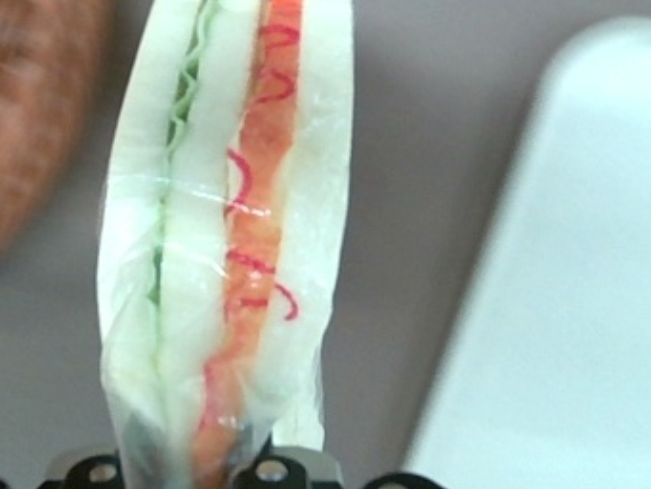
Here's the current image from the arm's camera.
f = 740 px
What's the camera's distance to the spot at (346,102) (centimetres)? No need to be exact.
The camera is 16 centimetres from the spot at (346,102).
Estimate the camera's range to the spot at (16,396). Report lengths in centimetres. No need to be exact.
About 36 centimetres.
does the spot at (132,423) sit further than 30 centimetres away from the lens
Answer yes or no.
no
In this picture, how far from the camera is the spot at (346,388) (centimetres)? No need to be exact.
Maybe 36 centimetres.
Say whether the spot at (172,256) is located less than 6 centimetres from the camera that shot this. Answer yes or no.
no
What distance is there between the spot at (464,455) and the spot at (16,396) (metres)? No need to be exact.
Just about 0.22 metres.
